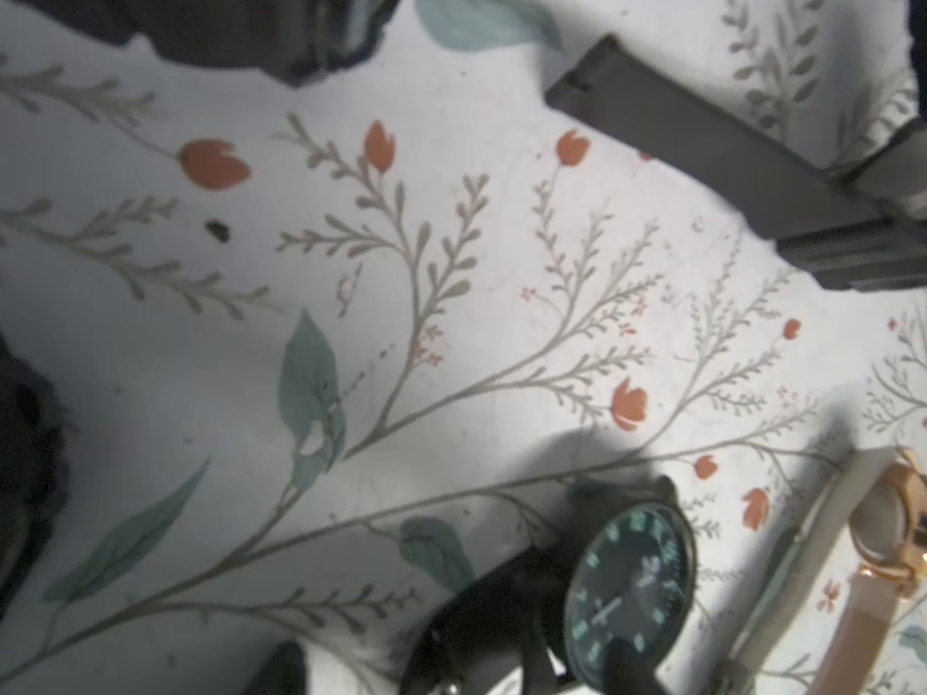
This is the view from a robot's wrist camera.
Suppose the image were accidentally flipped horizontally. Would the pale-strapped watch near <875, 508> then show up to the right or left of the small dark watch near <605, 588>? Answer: left
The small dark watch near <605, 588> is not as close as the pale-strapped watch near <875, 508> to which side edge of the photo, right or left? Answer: right
